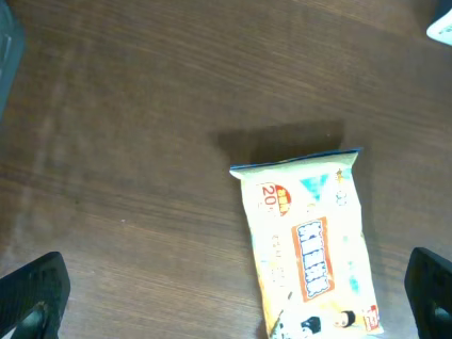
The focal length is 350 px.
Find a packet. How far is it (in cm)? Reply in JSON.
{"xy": [299, 194], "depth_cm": 34.7}
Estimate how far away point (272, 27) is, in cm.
37.9
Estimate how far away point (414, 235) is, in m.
0.400
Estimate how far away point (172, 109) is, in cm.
37.2
